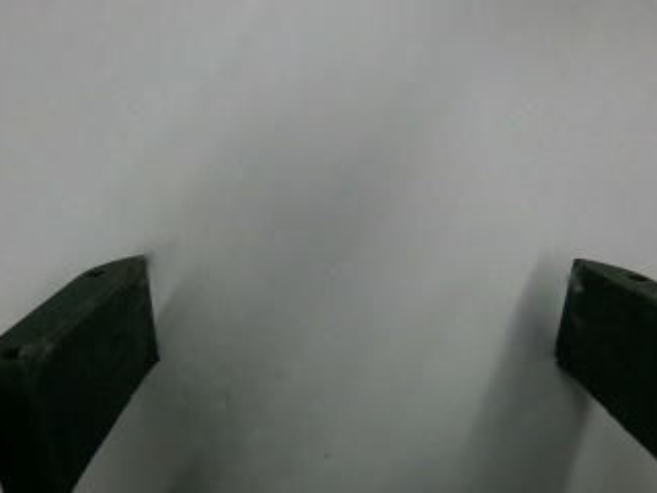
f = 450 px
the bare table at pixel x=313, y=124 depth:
11.6 cm
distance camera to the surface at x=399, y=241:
10.6 cm
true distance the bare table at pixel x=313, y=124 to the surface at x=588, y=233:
7.3 cm
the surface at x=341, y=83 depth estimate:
12.0 cm
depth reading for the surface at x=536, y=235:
10.8 cm
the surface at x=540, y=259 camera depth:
10.6 cm
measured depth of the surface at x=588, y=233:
10.8 cm
